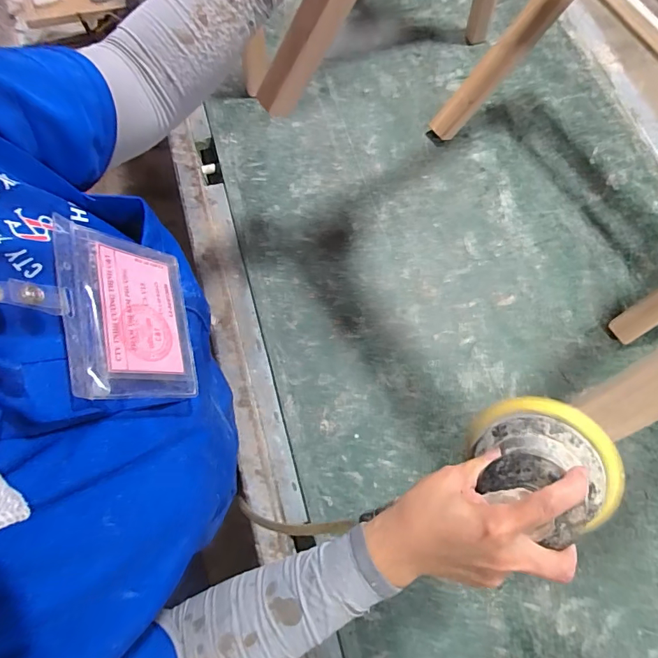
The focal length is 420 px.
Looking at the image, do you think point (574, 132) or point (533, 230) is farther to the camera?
point (574, 132)

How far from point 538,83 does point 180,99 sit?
823 mm

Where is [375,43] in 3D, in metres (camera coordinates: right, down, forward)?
(0.101, -0.624, 0.913)

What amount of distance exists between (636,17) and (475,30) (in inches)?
14.77

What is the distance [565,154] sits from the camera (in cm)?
82.0

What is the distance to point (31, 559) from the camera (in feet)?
0.61

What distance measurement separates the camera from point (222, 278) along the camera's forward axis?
735 mm

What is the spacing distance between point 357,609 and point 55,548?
20.9cm

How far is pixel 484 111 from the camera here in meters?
0.85

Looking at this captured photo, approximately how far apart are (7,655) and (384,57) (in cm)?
105.0

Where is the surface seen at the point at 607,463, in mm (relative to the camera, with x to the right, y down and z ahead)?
(217, 105, 326)

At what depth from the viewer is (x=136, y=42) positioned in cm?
35.2

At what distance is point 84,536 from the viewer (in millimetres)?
205

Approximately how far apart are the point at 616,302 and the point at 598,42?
60.5 centimetres

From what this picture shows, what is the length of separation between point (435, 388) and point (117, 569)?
531mm

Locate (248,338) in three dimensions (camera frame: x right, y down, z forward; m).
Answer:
(-0.134, 0.017, 0.701)

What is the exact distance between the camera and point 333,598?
30.1 cm

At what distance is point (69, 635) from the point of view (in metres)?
0.20

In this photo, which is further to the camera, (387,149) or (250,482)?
(387,149)

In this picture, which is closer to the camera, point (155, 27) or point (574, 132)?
point (155, 27)

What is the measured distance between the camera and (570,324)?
0.71 metres

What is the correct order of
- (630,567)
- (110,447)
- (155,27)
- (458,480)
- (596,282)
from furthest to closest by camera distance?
(596,282) > (630,567) > (155,27) > (458,480) > (110,447)

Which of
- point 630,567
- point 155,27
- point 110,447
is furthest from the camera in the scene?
point 630,567
